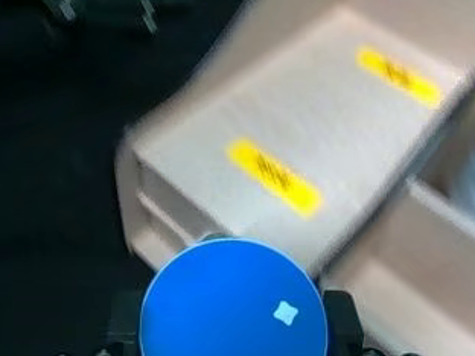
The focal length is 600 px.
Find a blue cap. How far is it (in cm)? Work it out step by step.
Location: (236, 332)
Edges: (138, 335), (328, 343)
Apparent span = √((328 − 138)² + (343 − 335)²) = 190 px
Physical span ≈ 4.8 cm
Distance = focal length × physical span / apparent span = 600 × 4.8 / 190 = 15.2 cm
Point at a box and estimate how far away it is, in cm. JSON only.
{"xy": [331, 111], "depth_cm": 31.1}
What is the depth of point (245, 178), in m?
0.279
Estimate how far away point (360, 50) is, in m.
0.345
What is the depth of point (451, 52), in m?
0.334
